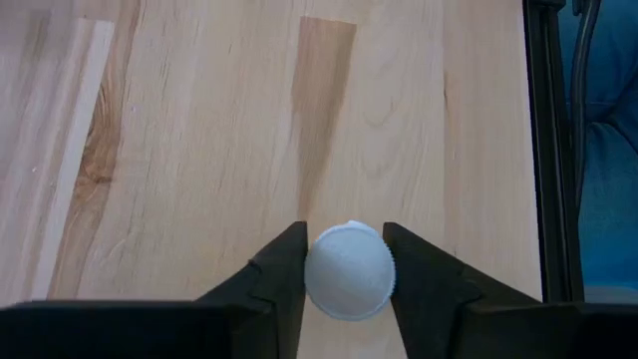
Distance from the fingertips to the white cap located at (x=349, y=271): 0.02m.
